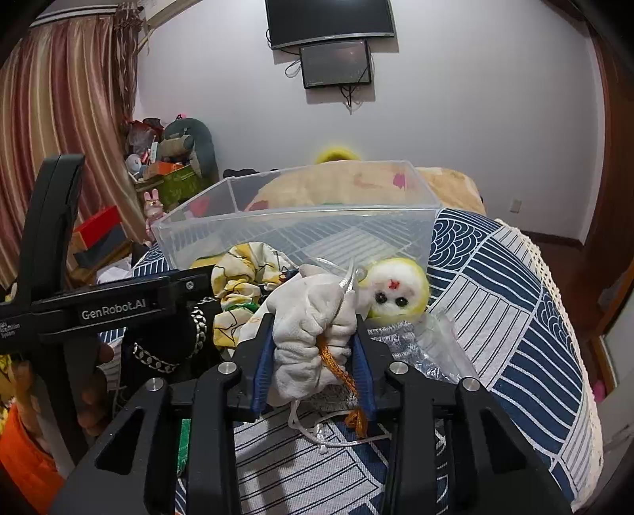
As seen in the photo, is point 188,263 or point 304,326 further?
point 188,263

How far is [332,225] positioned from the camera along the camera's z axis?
168 mm

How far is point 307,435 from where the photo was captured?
10.6 cm

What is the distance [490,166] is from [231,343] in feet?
5.633

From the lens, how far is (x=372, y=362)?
0.081 metres

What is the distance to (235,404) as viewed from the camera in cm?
6.3

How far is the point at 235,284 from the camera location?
0.483 ft

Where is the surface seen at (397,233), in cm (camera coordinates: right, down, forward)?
(6.0, -2.0, 16.0)

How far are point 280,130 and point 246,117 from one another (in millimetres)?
271

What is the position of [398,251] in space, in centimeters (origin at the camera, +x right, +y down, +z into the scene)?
(6.4, -0.8, 16.9)

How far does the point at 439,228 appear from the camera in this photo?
0.238m

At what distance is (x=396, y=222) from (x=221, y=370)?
0.445ft

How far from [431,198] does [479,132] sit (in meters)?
1.507

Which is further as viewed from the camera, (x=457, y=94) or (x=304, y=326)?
(x=457, y=94)

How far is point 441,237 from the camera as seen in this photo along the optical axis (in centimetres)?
22.4

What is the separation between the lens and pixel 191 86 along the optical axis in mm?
1319

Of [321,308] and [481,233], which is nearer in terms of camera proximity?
[321,308]

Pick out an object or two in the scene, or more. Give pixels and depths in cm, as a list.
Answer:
- yellow printed cloth (242,277): 15.5 cm
- silver plastic wrapper (416,350): 10.9 cm
- white drawstring pouch (308,316): 9.6 cm
